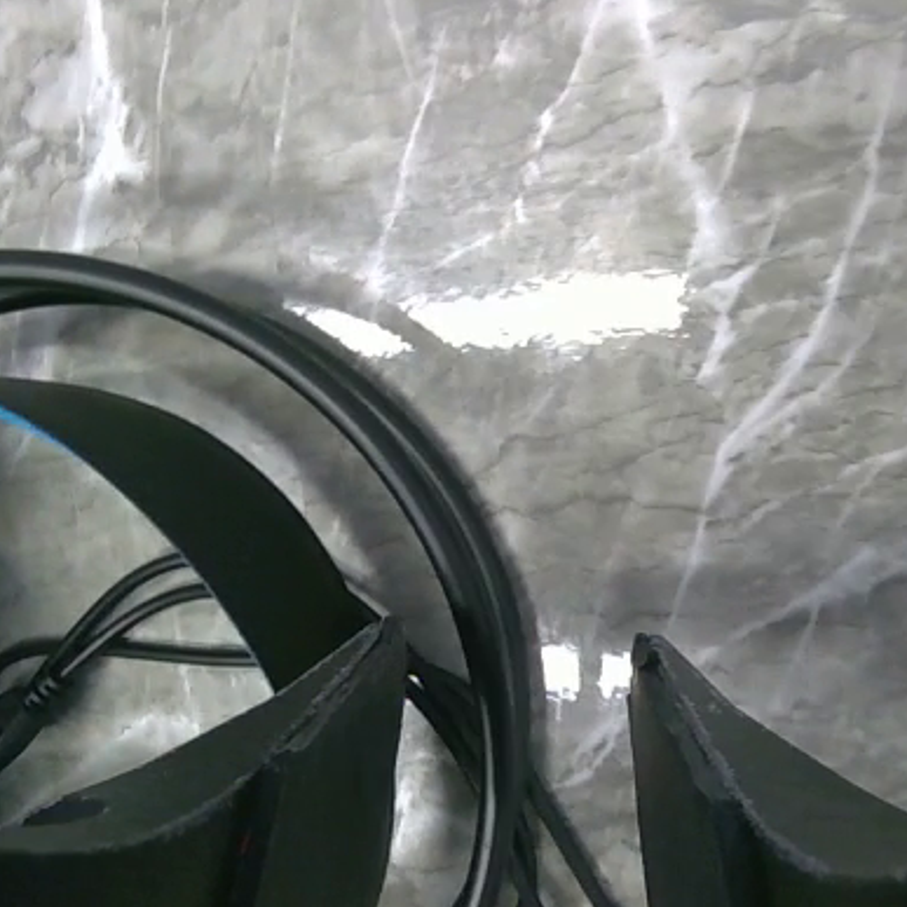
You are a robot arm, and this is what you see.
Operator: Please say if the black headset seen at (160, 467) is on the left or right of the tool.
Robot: Left.
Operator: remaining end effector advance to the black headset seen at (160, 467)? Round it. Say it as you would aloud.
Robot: Three centimetres.
